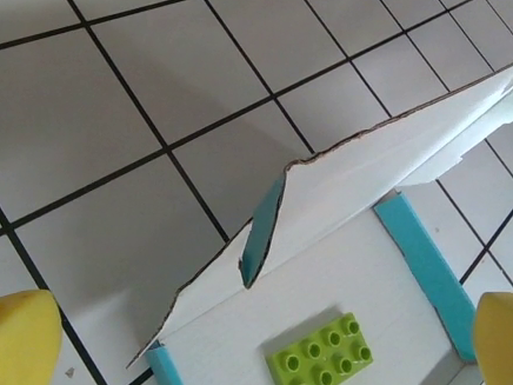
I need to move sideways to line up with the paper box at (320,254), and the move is 3.9 centimeters right.
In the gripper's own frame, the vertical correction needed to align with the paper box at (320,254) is 13.3 centimeters down.
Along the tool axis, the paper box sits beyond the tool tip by 17.9 centimeters.
